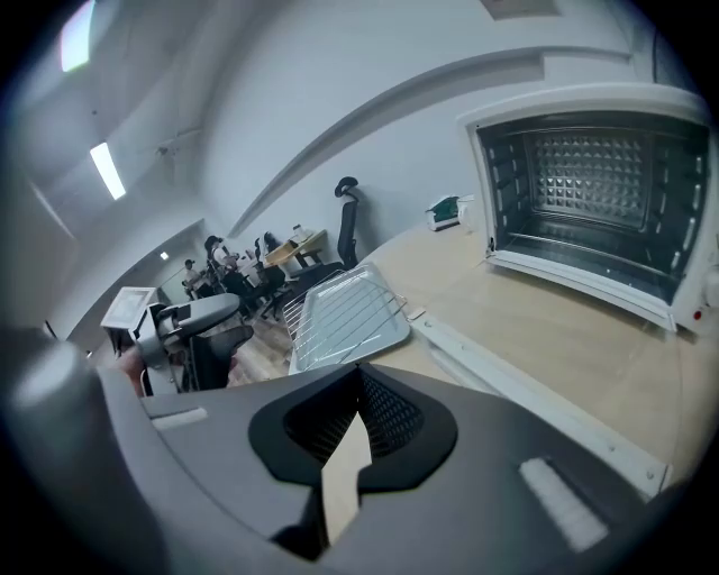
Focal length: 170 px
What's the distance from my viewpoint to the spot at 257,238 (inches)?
97.3 in.
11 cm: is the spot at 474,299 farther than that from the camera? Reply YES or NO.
YES.
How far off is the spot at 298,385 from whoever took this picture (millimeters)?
75 mm.
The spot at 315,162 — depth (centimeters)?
132.9 cm.
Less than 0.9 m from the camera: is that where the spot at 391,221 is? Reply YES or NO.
NO.
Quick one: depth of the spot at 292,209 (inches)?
72.2 in.
